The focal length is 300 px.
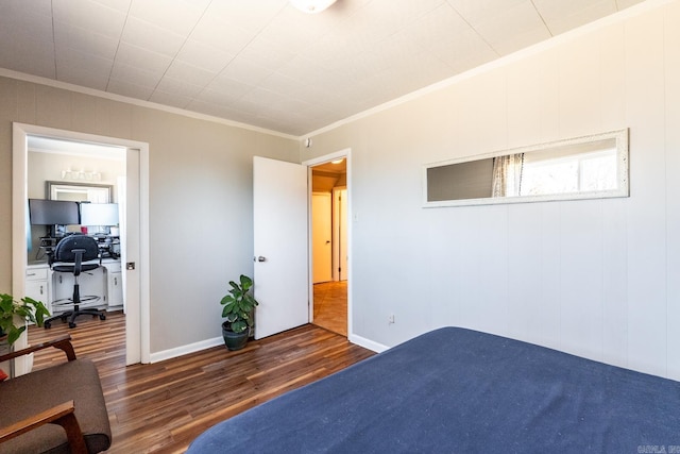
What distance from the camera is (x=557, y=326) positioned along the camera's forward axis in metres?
1.92

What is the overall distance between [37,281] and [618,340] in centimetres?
609

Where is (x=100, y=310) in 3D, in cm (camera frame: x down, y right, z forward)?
(122, -348, 435)

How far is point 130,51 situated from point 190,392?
253 centimetres

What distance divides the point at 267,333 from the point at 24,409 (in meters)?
2.22

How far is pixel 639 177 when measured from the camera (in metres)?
1.64

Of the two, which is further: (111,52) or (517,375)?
(111,52)

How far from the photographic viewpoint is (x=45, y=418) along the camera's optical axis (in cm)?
113

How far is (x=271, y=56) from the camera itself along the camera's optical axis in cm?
211

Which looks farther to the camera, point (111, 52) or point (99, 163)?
point (99, 163)

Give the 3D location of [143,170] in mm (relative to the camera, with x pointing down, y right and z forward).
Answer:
(-539, -1878, 2873)

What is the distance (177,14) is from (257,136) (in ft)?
6.49

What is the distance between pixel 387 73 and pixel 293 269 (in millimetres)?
2449

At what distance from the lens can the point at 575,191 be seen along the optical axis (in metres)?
1.84

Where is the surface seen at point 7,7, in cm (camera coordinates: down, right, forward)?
(-117, -177, 160)

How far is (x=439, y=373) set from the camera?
50.6 inches

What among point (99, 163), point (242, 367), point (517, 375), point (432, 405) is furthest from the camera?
point (99, 163)

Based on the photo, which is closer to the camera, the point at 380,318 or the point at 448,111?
the point at 448,111

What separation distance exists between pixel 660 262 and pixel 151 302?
381 centimetres

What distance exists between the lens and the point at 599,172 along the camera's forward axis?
1.76m

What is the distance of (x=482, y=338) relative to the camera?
167 cm

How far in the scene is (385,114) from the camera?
2965 mm

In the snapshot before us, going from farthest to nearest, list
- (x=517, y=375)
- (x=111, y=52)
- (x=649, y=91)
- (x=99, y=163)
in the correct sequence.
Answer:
(x=99, y=163) > (x=111, y=52) > (x=649, y=91) > (x=517, y=375)
